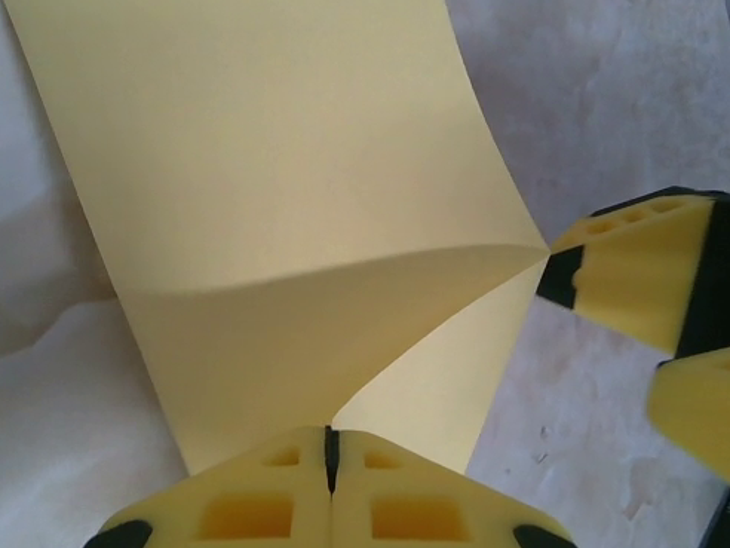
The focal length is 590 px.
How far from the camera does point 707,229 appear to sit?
0.658ft

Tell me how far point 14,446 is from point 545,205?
225 mm

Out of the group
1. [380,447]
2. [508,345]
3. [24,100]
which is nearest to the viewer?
[380,447]

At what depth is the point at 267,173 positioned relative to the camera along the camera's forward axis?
127 mm

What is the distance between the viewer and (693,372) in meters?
0.125

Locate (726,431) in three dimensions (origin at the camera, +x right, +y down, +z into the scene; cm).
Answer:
(7.2, 3.1, 12.1)

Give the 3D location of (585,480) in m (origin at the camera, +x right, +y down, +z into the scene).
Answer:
(0.100, 0.094, 0.275)

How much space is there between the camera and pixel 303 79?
12.9 cm

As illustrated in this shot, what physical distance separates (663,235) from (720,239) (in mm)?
20

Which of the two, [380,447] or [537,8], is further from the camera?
[537,8]

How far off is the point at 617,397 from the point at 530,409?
3.24 inches

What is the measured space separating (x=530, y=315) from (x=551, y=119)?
95 mm

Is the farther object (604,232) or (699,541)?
(699,541)

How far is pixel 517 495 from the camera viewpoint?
236 millimetres

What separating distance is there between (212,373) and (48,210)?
50 millimetres

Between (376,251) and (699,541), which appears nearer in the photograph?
(376,251)

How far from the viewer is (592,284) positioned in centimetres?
20.4

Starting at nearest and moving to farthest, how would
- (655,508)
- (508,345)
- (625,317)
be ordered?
(508,345) → (625,317) → (655,508)

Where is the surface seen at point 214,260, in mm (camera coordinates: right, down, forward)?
(-33, -3, 125)

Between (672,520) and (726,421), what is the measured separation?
265 millimetres

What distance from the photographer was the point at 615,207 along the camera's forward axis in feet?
0.730

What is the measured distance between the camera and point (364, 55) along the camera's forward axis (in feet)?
0.440

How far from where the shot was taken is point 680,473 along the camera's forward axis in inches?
13.90
